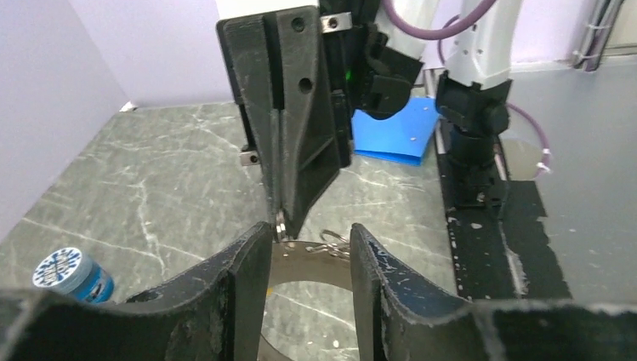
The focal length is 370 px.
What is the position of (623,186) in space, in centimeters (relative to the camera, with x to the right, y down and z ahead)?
(40.7, 0.7, 47.6)

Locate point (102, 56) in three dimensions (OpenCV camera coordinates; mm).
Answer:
(-491, -282, 840)

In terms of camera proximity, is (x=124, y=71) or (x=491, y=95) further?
(x=124, y=71)

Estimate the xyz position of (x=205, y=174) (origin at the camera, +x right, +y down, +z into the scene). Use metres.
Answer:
(-0.198, -0.011, 0.646)

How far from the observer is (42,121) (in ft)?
2.28

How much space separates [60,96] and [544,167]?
2.877ft

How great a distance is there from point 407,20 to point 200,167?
46.6cm

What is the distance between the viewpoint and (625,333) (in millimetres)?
31

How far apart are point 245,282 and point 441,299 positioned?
2.05 inches

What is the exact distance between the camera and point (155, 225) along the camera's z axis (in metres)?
0.57

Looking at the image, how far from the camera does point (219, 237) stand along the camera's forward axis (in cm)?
53.3

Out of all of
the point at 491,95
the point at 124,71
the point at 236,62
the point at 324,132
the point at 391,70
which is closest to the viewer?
the point at 236,62

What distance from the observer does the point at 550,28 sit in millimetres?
683

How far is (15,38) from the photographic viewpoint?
65.1cm

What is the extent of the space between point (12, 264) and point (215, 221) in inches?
12.64

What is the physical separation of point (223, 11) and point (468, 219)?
0.40 m

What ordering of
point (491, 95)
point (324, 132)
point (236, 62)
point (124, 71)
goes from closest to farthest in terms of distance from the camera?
point (236, 62) < point (324, 132) < point (491, 95) < point (124, 71)

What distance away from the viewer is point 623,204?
0.46 meters

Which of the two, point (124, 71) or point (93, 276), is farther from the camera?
point (124, 71)

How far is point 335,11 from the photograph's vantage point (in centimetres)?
26.7

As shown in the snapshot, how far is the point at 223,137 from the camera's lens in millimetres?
719

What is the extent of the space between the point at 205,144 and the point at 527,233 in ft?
1.85

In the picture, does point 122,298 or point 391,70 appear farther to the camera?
point 122,298
